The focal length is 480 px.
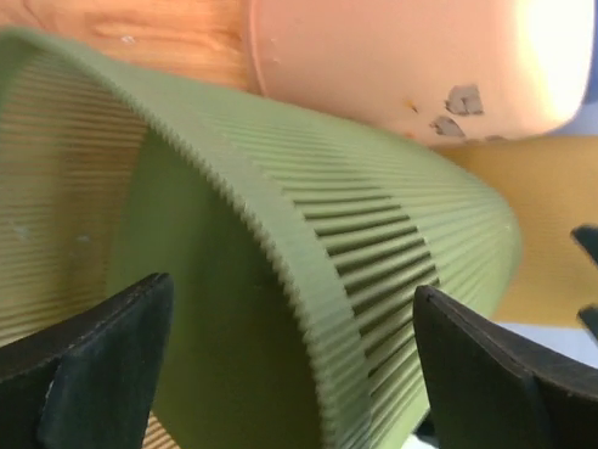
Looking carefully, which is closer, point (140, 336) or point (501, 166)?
point (140, 336)

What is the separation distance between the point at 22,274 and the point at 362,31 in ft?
1.00

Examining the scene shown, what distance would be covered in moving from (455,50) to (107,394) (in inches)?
12.99

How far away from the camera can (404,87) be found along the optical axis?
1.240 feet

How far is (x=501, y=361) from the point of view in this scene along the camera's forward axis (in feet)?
0.28

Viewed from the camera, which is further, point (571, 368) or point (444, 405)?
point (444, 405)

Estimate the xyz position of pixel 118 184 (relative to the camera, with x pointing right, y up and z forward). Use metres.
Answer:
(-0.134, 0.030, 0.350)

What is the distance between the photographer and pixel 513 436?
0.263 ft

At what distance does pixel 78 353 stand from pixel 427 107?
348 mm

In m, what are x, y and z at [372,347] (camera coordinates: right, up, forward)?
(0.021, -0.035, 0.136)

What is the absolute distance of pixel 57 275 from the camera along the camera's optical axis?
32.0 centimetres

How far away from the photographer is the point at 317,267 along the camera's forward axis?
0.411 feet

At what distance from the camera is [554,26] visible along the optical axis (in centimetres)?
33.1

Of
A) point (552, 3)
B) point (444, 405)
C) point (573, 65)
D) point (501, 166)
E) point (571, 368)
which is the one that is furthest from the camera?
point (501, 166)

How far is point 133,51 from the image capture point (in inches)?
14.03

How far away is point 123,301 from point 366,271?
0.228 ft

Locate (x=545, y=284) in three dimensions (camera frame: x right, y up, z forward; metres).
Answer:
(0.276, -0.067, 0.531)

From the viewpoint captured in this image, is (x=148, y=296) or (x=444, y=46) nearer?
(x=148, y=296)

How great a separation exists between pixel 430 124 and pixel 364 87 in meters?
0.06

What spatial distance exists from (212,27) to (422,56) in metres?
0.18

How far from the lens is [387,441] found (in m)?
0.15

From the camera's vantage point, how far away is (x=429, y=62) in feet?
1.17

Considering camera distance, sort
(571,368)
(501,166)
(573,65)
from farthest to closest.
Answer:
(501,166) > (573,65) > (571,368)
